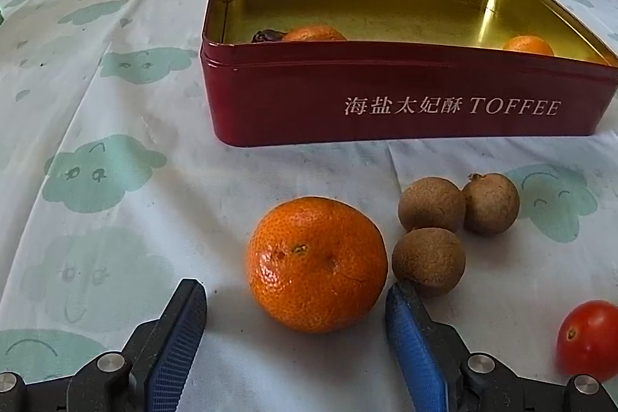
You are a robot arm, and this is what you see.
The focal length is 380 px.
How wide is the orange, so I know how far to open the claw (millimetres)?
Approx. 41 mm
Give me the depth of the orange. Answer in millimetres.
Approx. 101 mm
